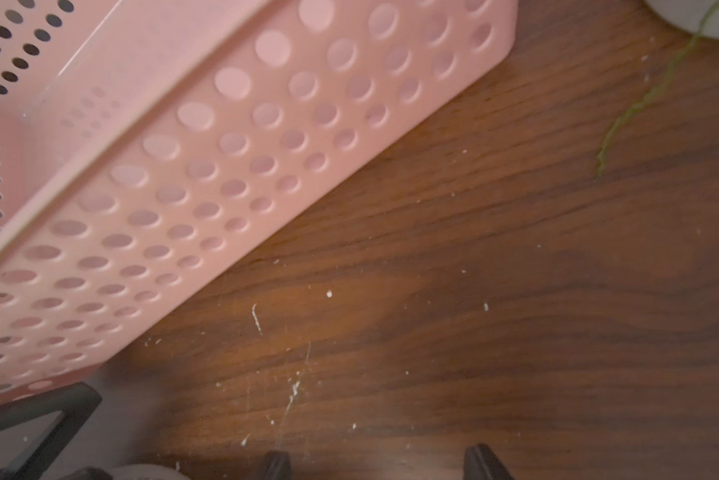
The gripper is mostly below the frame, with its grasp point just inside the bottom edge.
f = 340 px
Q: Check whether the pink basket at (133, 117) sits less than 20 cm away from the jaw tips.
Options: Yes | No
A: Yes
